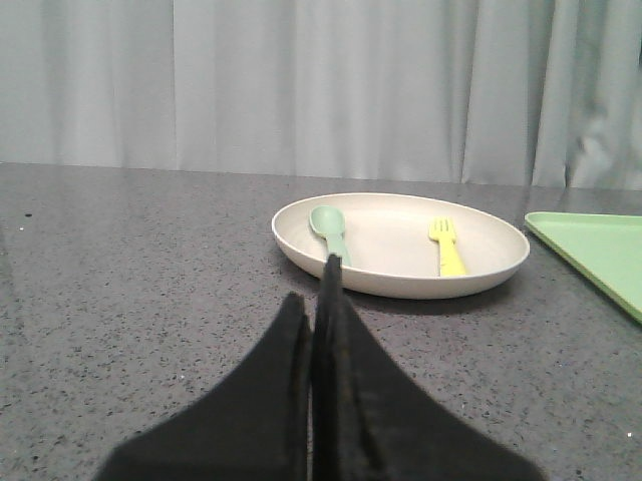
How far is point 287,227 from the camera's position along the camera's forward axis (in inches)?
18.33

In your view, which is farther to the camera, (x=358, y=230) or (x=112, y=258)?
(x=358, y=230)

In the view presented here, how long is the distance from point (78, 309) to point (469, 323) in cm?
27.4

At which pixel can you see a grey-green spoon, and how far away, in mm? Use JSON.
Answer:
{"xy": [332, 229], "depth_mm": 479}

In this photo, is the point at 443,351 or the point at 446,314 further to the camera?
the point at 446,314

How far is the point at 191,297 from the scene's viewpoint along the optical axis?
1.205ft

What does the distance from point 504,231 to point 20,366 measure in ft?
1.30

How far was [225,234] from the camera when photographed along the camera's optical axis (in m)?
0.50

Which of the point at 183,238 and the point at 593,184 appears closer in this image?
the point at 183,238

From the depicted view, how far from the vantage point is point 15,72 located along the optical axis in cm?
72.6

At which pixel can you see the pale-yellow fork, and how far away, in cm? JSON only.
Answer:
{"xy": [446, 247], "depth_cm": 45.9}

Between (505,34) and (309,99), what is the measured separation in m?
0.30

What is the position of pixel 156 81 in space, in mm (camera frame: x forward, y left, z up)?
(724, 241, 200)

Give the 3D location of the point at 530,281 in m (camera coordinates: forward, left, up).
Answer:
(0.427, -0.180, -0.054)

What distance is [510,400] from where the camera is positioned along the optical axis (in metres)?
0.27

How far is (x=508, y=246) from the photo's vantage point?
447 mm

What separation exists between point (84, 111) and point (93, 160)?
0.244 ft

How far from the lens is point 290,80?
0.73 metres

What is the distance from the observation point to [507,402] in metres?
0.27
